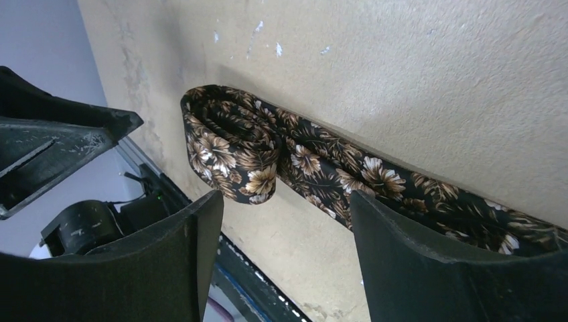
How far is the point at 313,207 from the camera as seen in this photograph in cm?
21.1

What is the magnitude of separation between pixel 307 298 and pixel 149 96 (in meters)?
0.308

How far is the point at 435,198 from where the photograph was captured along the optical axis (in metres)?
0.130

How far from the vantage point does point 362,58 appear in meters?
0.142

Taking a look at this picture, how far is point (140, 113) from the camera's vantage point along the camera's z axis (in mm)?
427

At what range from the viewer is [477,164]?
12.0cm

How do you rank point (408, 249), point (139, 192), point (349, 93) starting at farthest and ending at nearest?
point (139, 192) > point (349, 93) > point (408, 249)

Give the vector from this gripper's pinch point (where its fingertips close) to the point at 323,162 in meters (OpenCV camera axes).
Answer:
(0.021, -0.017, 0.020)

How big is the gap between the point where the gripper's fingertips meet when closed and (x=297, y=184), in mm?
50

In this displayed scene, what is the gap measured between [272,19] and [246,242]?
0.737ft

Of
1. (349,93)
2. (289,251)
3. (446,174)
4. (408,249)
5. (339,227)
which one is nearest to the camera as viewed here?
(408,249)

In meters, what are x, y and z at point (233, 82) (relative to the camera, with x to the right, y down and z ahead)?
(-0.044, -0.065, 0.227)

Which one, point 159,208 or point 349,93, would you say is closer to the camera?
point 349,93

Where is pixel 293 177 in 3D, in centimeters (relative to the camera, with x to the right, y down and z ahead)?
(0.3, 0.8, 19.7)

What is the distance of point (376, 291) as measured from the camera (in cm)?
10.6

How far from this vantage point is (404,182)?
136 mm

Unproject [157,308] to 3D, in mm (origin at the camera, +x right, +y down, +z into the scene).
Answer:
(-35, 37, 76)

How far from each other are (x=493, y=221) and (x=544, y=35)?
0.068m

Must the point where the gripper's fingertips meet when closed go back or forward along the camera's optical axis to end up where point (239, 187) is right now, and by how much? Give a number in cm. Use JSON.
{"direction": "forward", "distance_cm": 3.8}

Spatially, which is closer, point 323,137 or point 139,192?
point 323,137

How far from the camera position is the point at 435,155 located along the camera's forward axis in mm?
132

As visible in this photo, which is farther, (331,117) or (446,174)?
(331,117)

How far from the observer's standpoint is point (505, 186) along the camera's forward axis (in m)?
0.116

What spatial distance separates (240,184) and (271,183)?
21mm

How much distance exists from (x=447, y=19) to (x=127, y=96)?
0.461 metres

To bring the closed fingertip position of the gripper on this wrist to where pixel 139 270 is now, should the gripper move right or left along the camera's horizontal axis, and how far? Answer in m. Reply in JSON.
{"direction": "left", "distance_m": 0.033}

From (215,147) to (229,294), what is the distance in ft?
0.938
